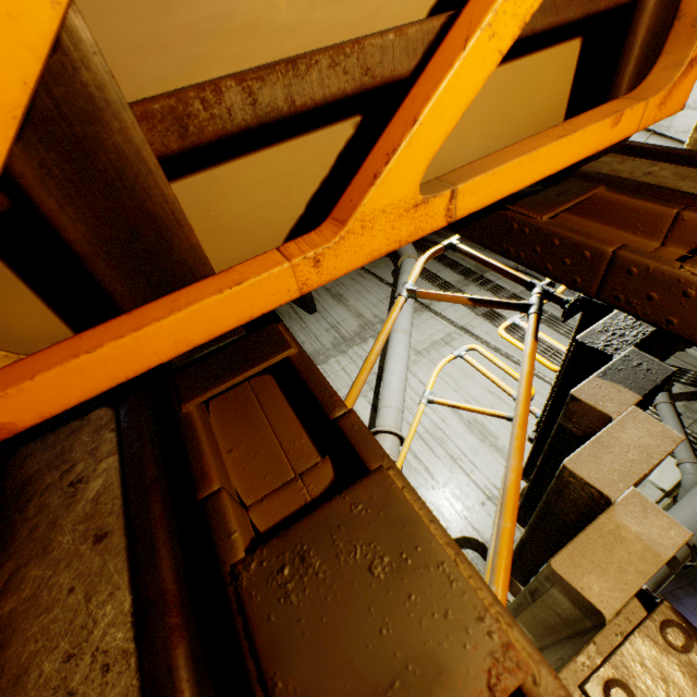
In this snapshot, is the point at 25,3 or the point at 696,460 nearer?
the point at 25,3

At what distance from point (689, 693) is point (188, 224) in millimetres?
1998

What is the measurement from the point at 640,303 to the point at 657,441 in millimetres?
747

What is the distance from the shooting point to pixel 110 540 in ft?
3.30

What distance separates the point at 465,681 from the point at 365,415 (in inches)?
292

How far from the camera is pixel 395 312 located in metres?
2.80

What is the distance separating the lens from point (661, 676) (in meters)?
1.13

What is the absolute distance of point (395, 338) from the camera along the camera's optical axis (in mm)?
7707

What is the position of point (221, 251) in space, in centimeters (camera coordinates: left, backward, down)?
(40, -109, -31)

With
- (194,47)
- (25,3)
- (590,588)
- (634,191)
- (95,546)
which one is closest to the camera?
(25,3)

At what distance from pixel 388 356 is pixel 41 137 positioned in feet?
23.1

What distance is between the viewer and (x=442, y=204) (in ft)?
3.17

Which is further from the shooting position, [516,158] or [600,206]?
[600,206]

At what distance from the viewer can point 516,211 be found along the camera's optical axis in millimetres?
1744

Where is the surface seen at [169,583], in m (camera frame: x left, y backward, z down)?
(0.44, -0.85, 0.57)

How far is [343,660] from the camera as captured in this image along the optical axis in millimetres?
668

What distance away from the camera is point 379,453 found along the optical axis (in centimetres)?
97

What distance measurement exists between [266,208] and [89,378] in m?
0.68

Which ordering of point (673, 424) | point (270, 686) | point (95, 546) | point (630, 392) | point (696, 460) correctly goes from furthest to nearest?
1. point (673, 424)
2. point (696, 460)
3. point (630, 392)
4. point (95, 546)
5. point (270, 686)

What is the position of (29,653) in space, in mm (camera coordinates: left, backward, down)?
(773, -846, 741)

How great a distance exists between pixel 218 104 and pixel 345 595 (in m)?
1.06

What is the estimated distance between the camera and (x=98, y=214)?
2.20 feet
